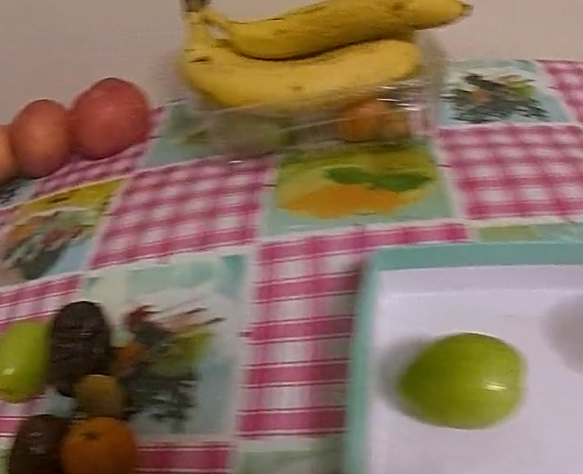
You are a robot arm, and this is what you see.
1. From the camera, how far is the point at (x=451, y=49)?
44.8 centimetres.
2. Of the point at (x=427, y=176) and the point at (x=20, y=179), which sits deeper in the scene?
The point at (x=20, y=179) is further.
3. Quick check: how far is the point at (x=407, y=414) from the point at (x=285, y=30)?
Around 27.7 centimetres, point to point.
